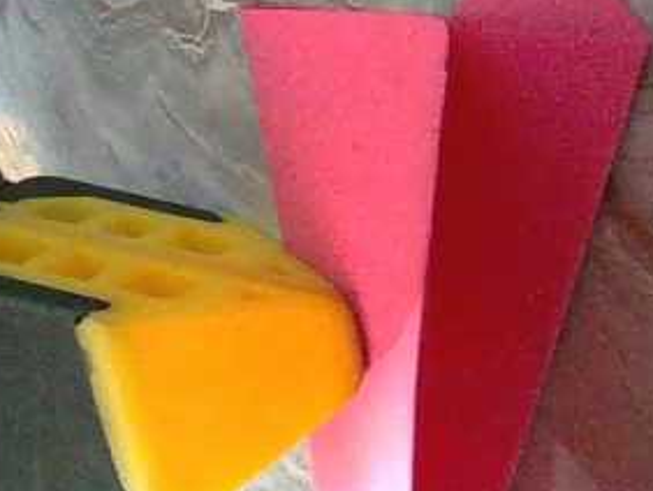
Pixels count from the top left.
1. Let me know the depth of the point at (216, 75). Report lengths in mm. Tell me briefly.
The camera sees the point at (216, 75) at a depth of 153mm.
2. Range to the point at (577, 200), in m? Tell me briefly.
The point at (577, 200) sits 0.089m from the camera.
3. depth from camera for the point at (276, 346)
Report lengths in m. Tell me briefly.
From where the picture was taken, the point at (276, 346) is about 0.126m away.
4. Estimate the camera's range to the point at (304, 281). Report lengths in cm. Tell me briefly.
Looking through the camera, the point at (304, 281) is about 13.5cm away.
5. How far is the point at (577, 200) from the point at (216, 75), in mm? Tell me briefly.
Measured in 3D, the distance from the point at (577, 200) to the point at (216, 75) is 81mm.
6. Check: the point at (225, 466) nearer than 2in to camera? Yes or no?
No
